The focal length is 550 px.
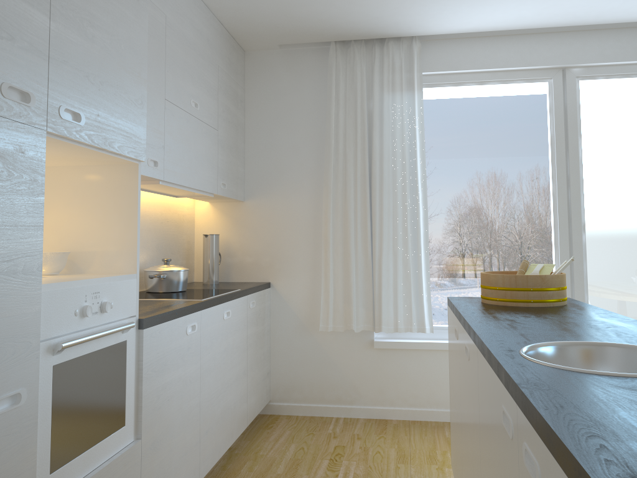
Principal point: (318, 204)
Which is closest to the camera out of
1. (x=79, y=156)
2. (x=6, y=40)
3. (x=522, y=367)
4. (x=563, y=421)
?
(x=563, y=421)

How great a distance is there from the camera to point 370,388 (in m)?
3.90

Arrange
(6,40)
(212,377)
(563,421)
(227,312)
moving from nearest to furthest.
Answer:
1. (563,421)
2. (6,40)
3. (212,377)
4. (227,312)

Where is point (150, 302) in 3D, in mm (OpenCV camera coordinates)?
(-822, 480, 2698)

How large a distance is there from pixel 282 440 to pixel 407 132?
2.22m

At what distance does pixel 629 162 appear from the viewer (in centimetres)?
383

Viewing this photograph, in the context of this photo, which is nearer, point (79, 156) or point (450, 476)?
point (79, 156)

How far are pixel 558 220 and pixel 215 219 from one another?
2471 mm

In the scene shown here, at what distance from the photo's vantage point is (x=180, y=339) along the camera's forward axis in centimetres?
243

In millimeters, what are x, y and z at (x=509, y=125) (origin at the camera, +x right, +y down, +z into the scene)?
(1374, -568, 3969)

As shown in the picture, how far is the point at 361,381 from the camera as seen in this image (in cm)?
391

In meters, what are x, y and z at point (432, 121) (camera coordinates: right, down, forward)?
(0.84, -0.61, 4.05)

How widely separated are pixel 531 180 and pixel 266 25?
2.14m

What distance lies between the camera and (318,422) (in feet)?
12.4

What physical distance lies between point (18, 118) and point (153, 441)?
137cm

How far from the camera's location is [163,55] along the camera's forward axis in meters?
2.78

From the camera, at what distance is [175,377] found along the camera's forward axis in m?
2.37

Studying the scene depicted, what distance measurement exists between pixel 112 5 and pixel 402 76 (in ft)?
7.97

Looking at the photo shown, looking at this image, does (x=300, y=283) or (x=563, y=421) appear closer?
(x=563, y=421)

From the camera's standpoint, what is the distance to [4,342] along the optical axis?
1.37m

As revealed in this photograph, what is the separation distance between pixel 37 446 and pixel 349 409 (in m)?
2.73

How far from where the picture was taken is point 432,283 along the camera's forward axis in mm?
3973

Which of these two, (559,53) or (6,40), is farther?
(559,53)
